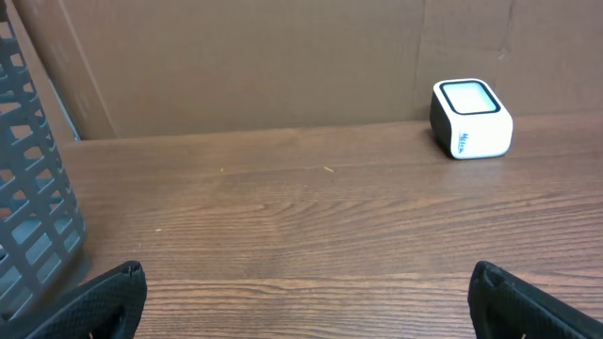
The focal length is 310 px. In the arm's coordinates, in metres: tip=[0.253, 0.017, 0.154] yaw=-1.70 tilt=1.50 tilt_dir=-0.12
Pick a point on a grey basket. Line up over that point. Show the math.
Grey basket: at (42, 227)
Going straight down, the gripper lands: below the picture
Offset right in the picture ~ -0.226 m
Offset up in the picture ~ 0.130 m
Picture right, in the arm's axes = (cos(yaw), sin(yaw)) = (cos(-1.70), sin(-1.70)) = (-0.129, -0.992)
Picture up, in the arm's axes = (-sin(yaw), cos(yaw)) = (0.992, -0.129)
Move = offset right * picture right + offset up * picture up = -0.226 * (-0.129, -0.992) + 0.130 * (0.992, -0.129) = (0.158, 0.207) m
New position = tip + move = (0.253, 0.017) + (0.158, 0.207) = (0.411, 0.224) m
Length of the move = sqrt(0.158**2 + 0.207**2) = 0.260 m
Lined up before the move (within 0.02 m)? 0.260 >= 0.02, so no
